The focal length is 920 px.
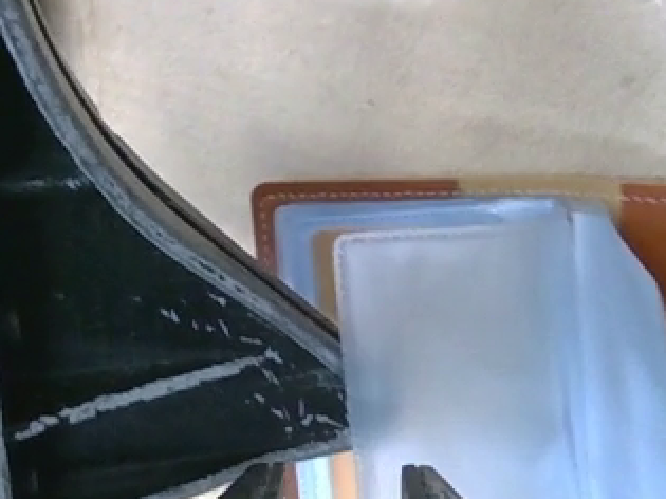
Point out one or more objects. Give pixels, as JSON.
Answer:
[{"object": "lifted clear pocket", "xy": [493, 381]}]

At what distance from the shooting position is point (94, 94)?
0.28m

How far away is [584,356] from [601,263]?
0.02m

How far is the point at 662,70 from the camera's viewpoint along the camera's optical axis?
0.591ft

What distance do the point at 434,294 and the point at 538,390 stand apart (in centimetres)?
2.9

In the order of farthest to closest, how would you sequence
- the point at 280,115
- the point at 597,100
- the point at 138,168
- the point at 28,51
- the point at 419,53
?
the point at 280,115
the point at 419,53
the point at 597,100
the point at 138,168
the point at 28,51

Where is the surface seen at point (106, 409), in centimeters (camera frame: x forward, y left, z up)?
(15.9, 3.9, -2.8)

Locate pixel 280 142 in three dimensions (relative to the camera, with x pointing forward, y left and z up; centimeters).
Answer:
(23.7, 1.3, 2.7)

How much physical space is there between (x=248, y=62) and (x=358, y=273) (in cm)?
9.0

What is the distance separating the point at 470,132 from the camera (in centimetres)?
20.6

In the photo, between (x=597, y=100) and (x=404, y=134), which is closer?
(x=597, y=100)

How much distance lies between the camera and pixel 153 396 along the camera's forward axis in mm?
163

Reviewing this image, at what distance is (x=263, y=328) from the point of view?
0.17 m

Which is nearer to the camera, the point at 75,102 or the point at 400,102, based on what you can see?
the point at 75,102

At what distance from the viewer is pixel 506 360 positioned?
0.580 feet

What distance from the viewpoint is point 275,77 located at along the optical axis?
235mm

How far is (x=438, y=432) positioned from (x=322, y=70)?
0.315 feet

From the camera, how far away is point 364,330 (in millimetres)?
172
